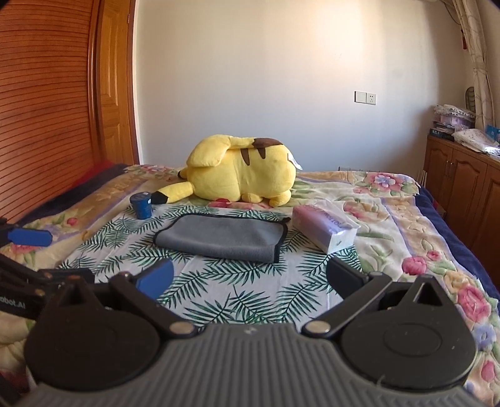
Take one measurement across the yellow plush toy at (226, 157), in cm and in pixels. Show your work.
Real size ≈ 21.9 cm
Edges: (226, 198), (227, 135)
Size in the image = √((227 - 226)² + (198 - 135)²) = 63 px
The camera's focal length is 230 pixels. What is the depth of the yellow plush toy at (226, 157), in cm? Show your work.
Distance = focal length × real size / size in the image = 230 × 21.9 / 63 = 80.0 cm
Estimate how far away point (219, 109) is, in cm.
169.9
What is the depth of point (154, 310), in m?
0.063
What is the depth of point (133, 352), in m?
0.043
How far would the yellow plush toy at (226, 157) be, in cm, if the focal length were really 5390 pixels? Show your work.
Distance = focal length × real size / size in the image = 5390 × 21.9 / 63 = 1873.7 cm
